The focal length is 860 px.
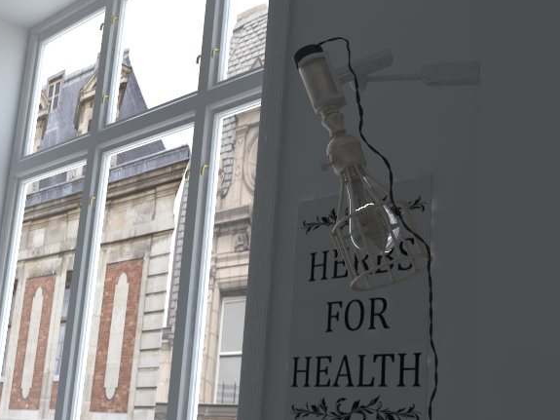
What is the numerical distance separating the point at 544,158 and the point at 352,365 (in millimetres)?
578

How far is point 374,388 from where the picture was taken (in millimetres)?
1482

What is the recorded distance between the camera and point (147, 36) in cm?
294

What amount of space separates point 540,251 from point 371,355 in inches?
19.7

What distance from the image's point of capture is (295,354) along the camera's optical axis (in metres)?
1.63

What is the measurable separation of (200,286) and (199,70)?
71cm

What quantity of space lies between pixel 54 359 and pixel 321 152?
1550 millimetres

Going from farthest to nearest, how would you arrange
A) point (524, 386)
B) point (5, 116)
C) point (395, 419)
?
point (5, 116), point (395, 419), point (524, 386)

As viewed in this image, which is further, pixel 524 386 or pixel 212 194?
pixel 212 194

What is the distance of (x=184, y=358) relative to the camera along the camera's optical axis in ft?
7.69

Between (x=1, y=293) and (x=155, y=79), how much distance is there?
1039mm

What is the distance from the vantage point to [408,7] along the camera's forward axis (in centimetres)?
165

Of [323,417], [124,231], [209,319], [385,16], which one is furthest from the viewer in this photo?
[124,231]

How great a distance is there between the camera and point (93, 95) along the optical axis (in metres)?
3.11

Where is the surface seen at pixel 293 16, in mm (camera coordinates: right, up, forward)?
(28, 416, 1880)

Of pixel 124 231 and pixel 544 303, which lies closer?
pixel 544 303

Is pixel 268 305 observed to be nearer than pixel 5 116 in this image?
Yes

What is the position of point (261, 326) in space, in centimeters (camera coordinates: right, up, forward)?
(-4, -23, 170)

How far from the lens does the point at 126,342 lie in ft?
8.53

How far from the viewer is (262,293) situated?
1723 millimetres

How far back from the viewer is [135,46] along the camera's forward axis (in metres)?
2.98

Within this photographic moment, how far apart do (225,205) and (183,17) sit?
0.74 meters

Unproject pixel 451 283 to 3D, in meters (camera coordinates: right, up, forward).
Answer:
(0.28, -0.12, 1.43)
